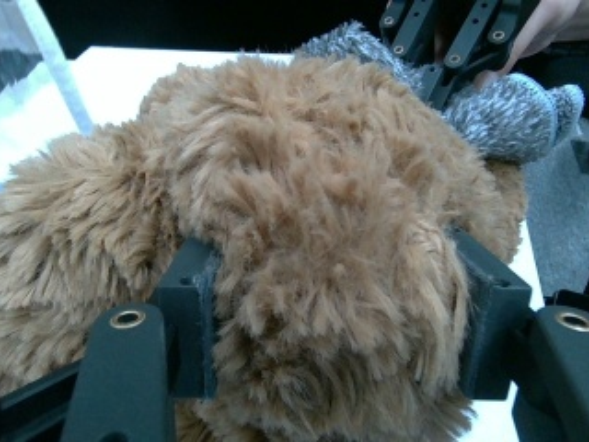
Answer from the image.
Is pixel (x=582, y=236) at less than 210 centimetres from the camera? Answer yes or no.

yes

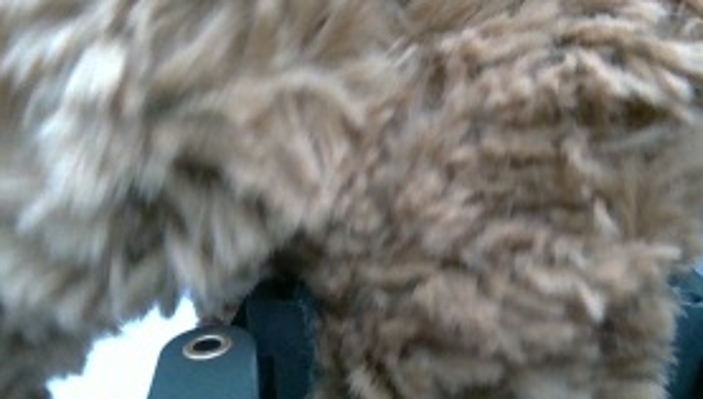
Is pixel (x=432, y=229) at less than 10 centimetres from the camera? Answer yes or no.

yes

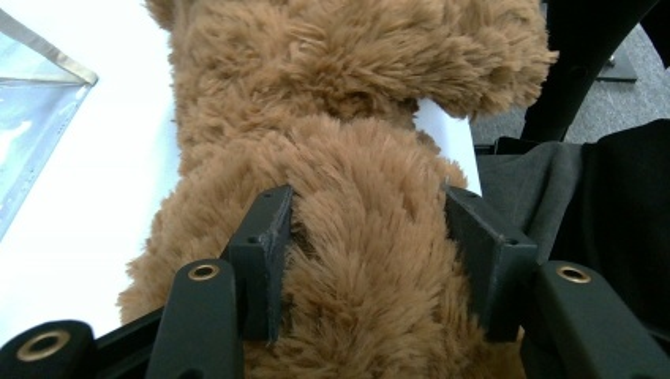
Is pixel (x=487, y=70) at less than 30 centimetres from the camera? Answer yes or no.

yes

